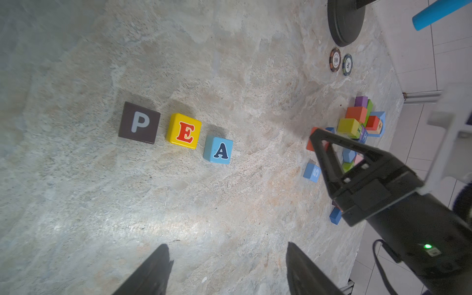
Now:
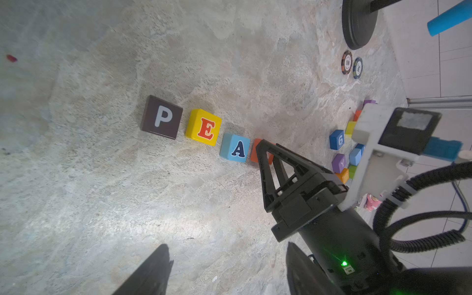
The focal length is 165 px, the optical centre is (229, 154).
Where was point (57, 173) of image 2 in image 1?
[35, 181]
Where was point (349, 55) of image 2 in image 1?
[337, 52]
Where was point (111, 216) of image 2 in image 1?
[93, 221]
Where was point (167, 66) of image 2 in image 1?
[144, 72]
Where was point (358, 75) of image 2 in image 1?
[347, 72]
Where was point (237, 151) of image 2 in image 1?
[220, 153]
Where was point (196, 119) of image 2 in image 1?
[174, 123]
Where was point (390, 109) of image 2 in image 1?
moved
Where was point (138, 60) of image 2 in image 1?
[113, 67]
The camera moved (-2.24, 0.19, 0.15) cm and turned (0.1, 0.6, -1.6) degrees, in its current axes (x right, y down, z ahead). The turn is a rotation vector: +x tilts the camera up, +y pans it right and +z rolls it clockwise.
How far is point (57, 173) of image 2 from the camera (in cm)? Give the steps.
In image 1: (35, 181)
Lens distortion: small
Without the rotation = (35, 181) rotated by (-0.1, -0.6, 1.6) degrees = (30, 176)
Parallax in x = 30 − 57 = -27 px
Pixels from centre = 30 − 229 = -199 px
Depth = (focal length × move right − pixels from centre × move ahead) ÷ parallax = (165 × (-2.24) − (-199) × 0.15) ÷ (-27) = (-369.6 − (-29.85)) ÷ (-27) = -339.75 ÷ (-27) = 12.6 cm
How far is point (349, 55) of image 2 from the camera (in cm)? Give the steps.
In image 1: (337, 52)
Lens distortion: small, but non-square pixels can throw off triangulation
Estimated depth ≈ 32.2 cm
